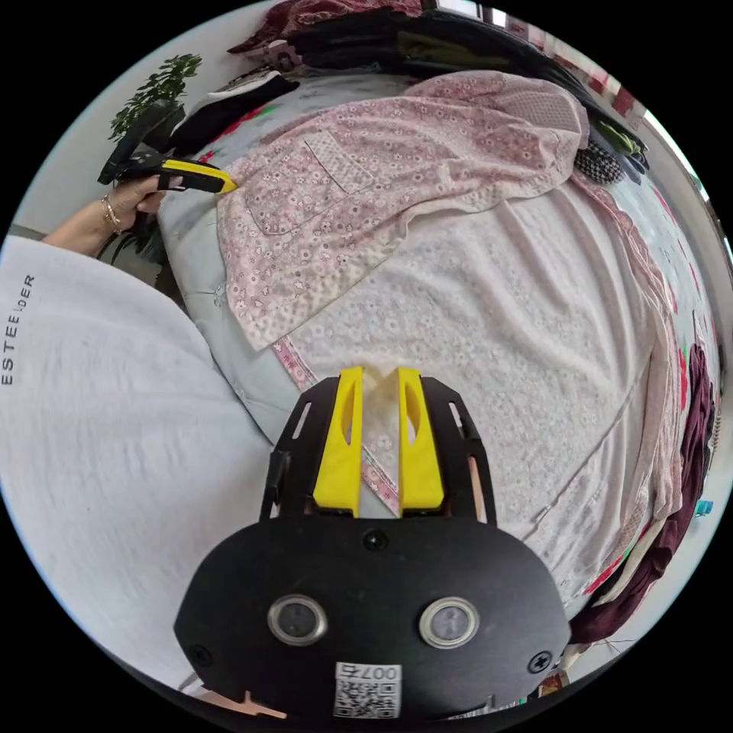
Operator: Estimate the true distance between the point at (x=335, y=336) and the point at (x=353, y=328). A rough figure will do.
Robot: 13 millimetres
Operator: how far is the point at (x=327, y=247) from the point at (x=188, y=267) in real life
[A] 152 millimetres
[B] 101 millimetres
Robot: [A] 152 millimetres
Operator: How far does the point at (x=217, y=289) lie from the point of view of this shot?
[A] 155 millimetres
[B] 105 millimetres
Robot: [A] 155 millimetres
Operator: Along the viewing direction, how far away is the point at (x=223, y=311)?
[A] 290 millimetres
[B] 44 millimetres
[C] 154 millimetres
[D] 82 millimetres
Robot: [C] 154 millimetres
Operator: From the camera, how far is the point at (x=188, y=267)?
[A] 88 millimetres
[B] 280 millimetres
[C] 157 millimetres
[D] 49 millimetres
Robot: [C] 157 millimetres
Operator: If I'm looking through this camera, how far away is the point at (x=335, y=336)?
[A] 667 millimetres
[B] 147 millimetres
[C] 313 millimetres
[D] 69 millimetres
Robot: [B] 147 millimetres
